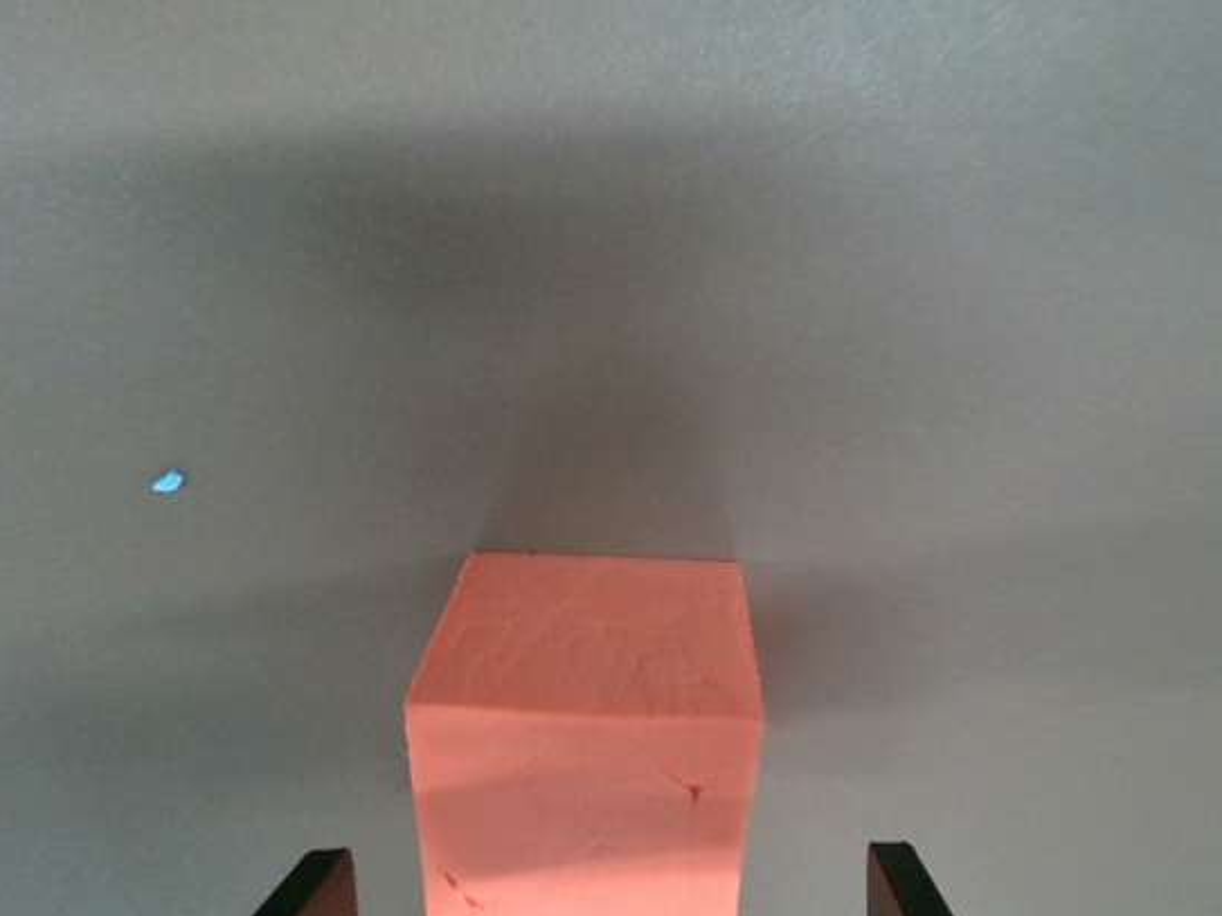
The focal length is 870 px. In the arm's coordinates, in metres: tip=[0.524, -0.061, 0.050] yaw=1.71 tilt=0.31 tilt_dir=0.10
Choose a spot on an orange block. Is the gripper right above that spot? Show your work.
Orange block: at (586, 707)
Where the gripper would land: (612, 860)
Offset right in the image ≈ -0.003 m
Offset up in the image ≈ 0.033 m
Image right, in the arm's axes = (cos(yaw), sin(yaw)) = (cos(1.71), sin(1.71)) = (-0.139, 0.990)
Image up, in the arm's axes = (-sin(yaw), cos(yaw)) = (-0.990, -0.139)
Move = offset right × image right + offset up × image up = -0.003 × (-0.139, 0.990) + 0.033 × (-0.990, -0.139) = (-0.032, -0.008) m
Goal = tip + move = (0.524, -0.061) + (-0.032, -0.008) = (0.492, -0.069) m
Distance to move = √((-0.032)² + (-0.008)²) = 0.033 m
Lined up (within 0.02 m)? 0.033 ≥ 0.02, so no
